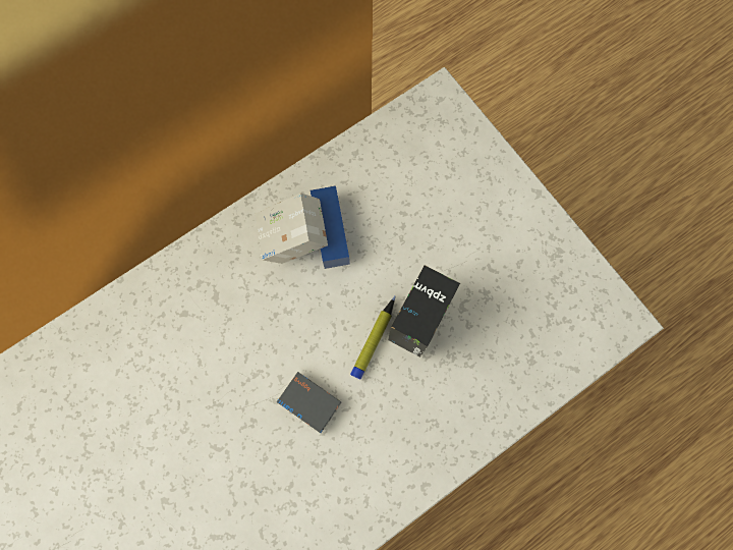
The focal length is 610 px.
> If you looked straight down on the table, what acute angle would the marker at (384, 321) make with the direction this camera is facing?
26 deg
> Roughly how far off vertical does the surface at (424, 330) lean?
90 deg
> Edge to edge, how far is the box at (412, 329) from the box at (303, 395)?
4 inches
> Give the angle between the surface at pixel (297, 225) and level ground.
34 deg
